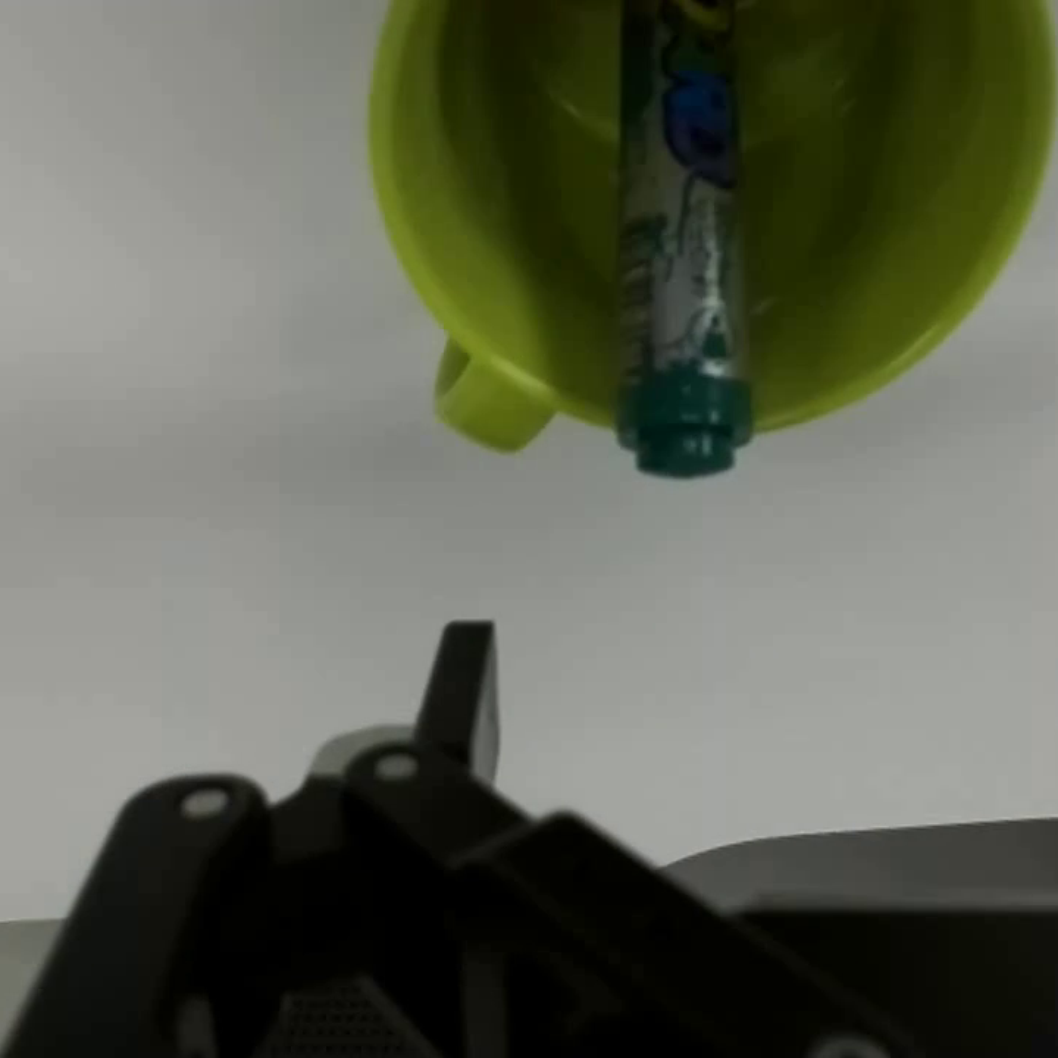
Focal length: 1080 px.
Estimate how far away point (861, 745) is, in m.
0.392
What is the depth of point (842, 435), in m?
0.292
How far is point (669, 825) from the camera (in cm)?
43.6
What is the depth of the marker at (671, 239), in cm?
16.3
